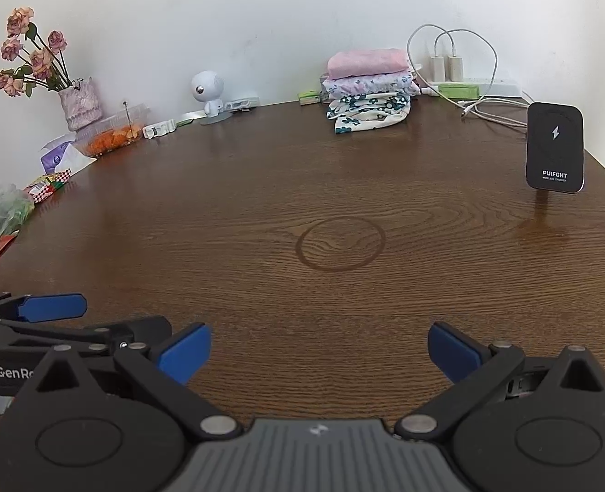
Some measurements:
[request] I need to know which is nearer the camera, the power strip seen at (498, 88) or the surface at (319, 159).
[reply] I'd say the surface at (319, 159).
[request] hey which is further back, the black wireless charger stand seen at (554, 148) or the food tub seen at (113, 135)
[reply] The food tub is more distant.
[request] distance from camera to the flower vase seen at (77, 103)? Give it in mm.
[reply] About 846 mm from the camera.
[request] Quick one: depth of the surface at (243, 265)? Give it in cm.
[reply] Estimated at 30.1 cm.
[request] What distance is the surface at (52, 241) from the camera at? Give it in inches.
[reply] I'd estimate 17.8 in.
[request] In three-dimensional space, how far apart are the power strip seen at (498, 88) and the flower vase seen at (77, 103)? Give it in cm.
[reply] About 117.4 cm.
